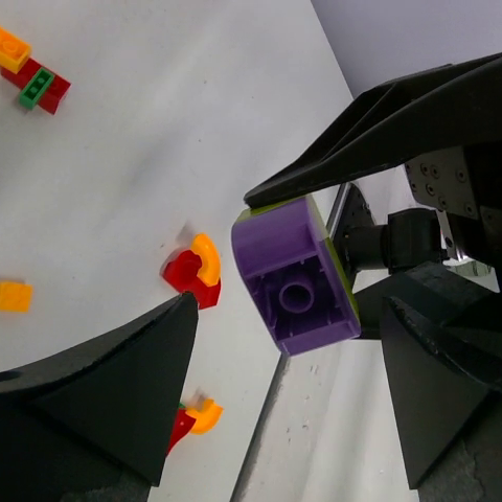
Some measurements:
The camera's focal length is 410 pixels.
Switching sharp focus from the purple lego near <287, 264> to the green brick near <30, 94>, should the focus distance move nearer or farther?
Farther
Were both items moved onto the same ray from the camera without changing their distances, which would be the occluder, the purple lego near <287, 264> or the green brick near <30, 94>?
The purple lego
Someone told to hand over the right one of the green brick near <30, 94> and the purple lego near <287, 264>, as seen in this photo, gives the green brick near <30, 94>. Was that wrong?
Yes
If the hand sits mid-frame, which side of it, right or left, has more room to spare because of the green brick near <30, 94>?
Right
